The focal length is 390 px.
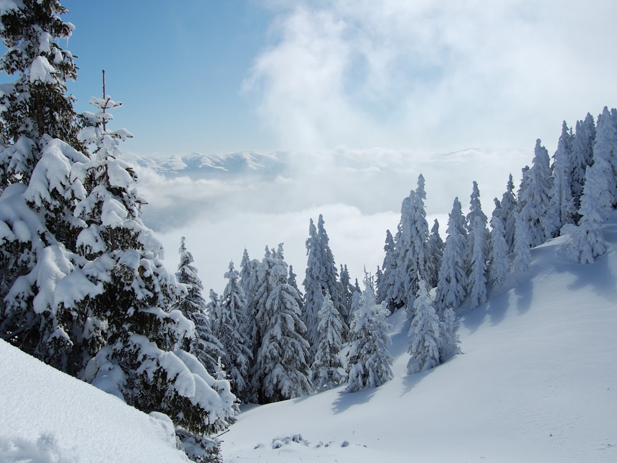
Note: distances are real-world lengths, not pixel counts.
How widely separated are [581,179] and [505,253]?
27.5 meters

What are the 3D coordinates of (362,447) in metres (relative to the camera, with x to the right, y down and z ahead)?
(1.96, 7.87, 14.05)

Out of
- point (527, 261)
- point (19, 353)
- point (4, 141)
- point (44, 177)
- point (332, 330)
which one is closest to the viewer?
point (19, 353)

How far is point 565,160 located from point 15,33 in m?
56.9

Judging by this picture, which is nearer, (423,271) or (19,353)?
(19,353)

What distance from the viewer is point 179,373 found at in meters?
7.84

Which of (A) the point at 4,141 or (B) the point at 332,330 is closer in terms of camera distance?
(A) the point at 4,141

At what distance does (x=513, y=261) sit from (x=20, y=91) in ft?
145

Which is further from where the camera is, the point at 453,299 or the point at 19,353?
the point at 453,299

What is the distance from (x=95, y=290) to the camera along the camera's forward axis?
7.80 metres

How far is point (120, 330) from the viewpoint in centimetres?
847

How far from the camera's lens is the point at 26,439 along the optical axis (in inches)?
142

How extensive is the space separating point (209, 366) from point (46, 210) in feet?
68.2

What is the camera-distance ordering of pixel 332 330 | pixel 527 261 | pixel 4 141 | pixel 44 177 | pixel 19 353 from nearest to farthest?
1. pixel 19 353
2. pixel 44 177
3. pixel 4 141
4. pixel 332 330
5. pixel 527 261

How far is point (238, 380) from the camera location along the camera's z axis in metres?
31.1

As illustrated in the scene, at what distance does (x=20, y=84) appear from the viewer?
8828 millimetres

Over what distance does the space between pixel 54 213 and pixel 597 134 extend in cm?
6304

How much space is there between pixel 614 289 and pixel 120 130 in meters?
36.6

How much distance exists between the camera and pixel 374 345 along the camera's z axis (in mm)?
26937

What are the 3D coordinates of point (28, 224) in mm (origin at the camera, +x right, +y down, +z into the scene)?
(-5797, -151, 8162)

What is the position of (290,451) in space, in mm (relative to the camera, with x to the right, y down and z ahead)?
(-533, 6576, 11585)

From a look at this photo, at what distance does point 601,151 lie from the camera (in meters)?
47.8

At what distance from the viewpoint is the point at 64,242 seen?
9.06 metres
